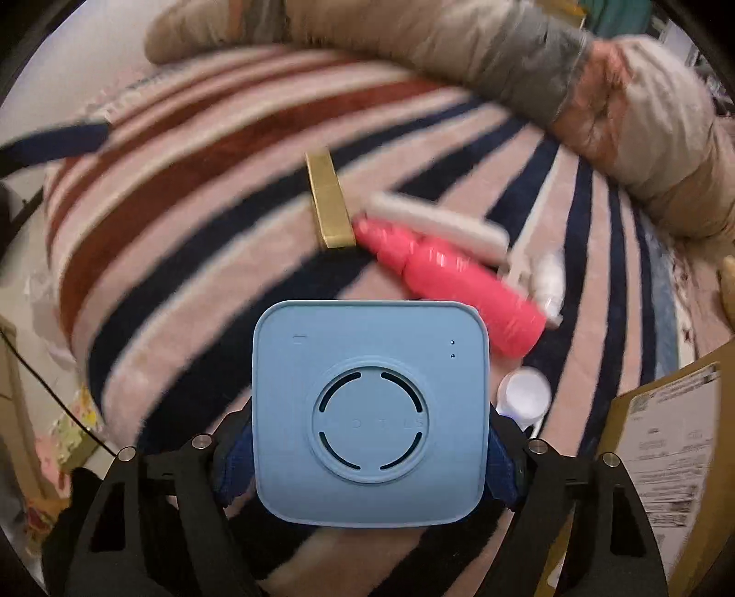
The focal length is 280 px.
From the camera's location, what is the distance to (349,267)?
6.18 inches

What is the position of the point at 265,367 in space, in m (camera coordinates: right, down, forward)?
(-0.032, 0.017, 0.085)

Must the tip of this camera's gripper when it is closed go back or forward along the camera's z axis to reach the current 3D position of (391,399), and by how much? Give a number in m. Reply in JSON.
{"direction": "back", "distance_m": 0.049}

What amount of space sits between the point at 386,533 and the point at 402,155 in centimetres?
26.5

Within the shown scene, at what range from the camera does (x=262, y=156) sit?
0.19 metres

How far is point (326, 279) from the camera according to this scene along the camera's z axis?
0.15 metres

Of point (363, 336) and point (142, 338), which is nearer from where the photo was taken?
point (363, 336)

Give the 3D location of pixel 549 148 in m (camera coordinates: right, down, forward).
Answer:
(0.285, -0.258, 0.317)

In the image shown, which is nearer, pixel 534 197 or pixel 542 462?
pixel 542 462

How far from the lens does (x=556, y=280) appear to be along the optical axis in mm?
154

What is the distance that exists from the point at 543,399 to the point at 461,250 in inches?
3.68

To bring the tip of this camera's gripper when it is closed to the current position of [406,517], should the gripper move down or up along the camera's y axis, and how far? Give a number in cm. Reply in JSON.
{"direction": "down", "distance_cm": 2.7}

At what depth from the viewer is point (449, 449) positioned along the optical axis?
0.252 ft

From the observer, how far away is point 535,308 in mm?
127

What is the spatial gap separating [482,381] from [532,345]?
0.205 ft

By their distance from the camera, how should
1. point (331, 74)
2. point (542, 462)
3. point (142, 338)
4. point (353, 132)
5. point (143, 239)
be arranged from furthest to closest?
point (331, 74) → point (353, 132) → point (143, 239) → point (142, 338) → point (542, 462)

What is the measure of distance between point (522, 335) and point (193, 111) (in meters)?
0.40

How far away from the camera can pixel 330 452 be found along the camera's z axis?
77 mm

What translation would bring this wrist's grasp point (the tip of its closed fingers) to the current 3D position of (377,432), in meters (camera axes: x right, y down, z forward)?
(0.002, -0.002, -0.051)

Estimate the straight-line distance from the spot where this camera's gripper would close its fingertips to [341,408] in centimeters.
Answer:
5.0

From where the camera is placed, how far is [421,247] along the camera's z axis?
0.472ft

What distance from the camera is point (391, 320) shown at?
0.289ft

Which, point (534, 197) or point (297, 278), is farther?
point (534, 197)

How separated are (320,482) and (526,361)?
0.13 m

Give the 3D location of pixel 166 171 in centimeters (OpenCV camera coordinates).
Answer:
(-17.3, -12.3, 17.6)

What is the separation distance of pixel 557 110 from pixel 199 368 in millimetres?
561

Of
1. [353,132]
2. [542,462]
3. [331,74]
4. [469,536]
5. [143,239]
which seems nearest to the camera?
[542,462]
